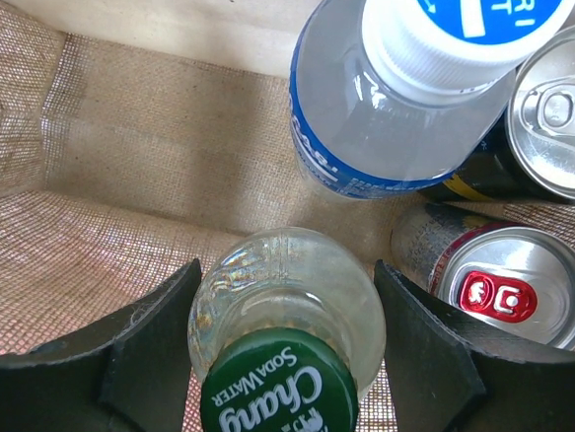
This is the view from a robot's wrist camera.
The estimated depth of the bag at <128, 159> from the camera is 10 inches.
From the bag at <128, 159> to the spot at <288, 156> it is 4 inches.
From where the picture was taken, the soda bottle at <281, 317> is about 4 inches away.
Comparing how far the spot at <8, 193> and the spot at <208, 336> are from the camera, the nearer is the spot at <208, 336>.
By my estimate, the spot at <456, 340> is 3 inches from the camera.
Of the spot at <290, 420> and the spot at <288, 156>, the more remote from the camera is the spot at <288, 156>.
The estimated distance from the spot at <290, 420> to the soda bottle at <281, 317> is 1 inch.
Seen from the camera, the spot at <325, 73> lies at a depth of 4 inches.
